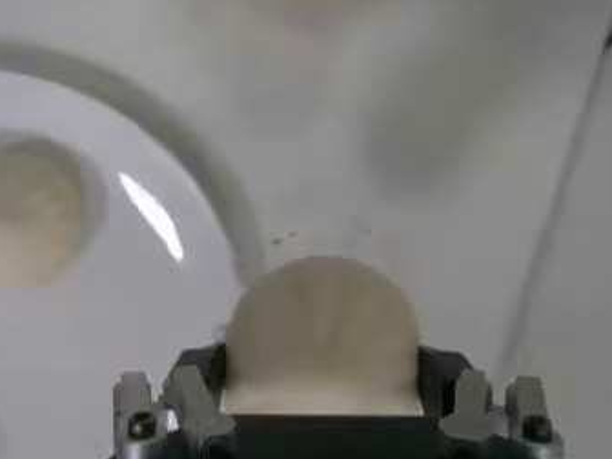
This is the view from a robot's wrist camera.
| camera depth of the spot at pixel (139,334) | 42 cm |
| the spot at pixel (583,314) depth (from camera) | 54 cm |
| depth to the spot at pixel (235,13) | 42 cm |
